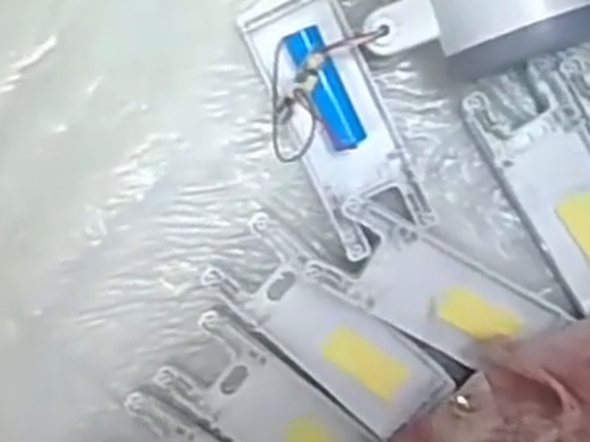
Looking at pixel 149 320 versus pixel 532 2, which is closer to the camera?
pixel 532 2

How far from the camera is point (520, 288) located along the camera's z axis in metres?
0.398

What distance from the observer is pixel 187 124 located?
1.307 feet

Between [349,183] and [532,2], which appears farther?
[349,183]

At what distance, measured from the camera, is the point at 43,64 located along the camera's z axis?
1.296 ft

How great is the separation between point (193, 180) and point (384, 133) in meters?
0.080

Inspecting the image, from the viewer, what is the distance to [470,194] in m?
0.397

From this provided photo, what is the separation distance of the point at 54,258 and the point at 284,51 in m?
0.128

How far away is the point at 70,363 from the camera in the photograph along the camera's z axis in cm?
41.0

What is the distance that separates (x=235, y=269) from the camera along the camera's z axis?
0.402 m

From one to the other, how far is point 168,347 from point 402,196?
11.6cm

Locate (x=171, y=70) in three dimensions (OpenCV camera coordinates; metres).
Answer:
(-0.050, -0.060, 0.396)

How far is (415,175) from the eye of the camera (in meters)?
0.392

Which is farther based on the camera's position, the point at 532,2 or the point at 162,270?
the point at 162,270

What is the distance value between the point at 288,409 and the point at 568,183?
147 millimetres

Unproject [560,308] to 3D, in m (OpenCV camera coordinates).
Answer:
(0.106, 0.035, 0.398)

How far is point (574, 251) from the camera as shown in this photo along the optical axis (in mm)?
403

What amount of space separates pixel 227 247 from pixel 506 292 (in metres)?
0.114

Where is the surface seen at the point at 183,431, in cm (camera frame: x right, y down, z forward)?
(-4.7, 8.8, 40.8)

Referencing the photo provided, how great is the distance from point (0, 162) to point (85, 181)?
35 mm

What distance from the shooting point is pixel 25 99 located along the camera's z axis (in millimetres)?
397
